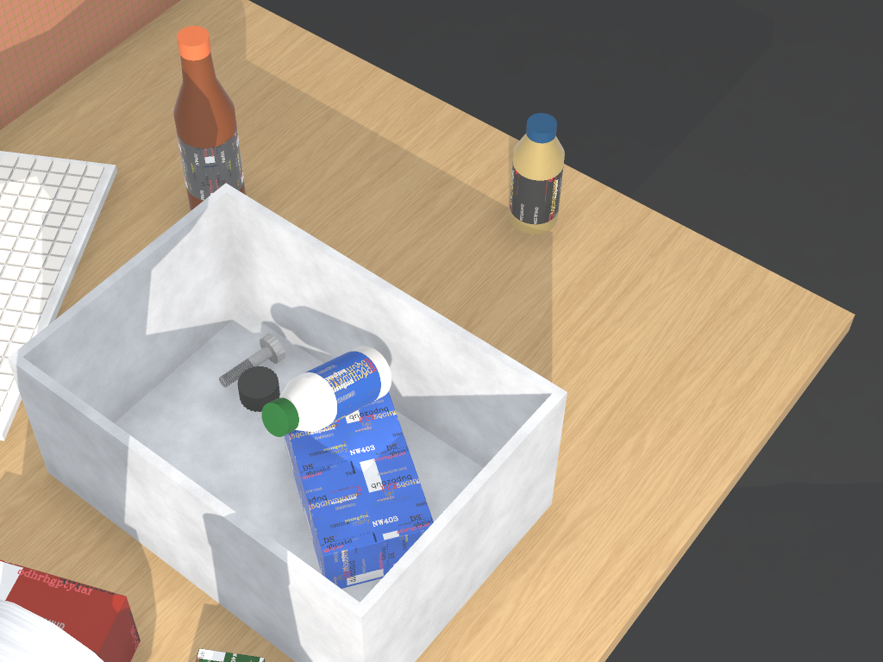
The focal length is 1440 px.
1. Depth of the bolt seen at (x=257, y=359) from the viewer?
about 137 cm
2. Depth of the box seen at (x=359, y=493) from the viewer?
about 122 cm
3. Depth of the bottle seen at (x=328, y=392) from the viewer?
about 120 cm
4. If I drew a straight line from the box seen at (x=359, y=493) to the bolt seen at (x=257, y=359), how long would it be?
about 21 cm
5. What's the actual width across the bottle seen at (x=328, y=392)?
about 5 cm
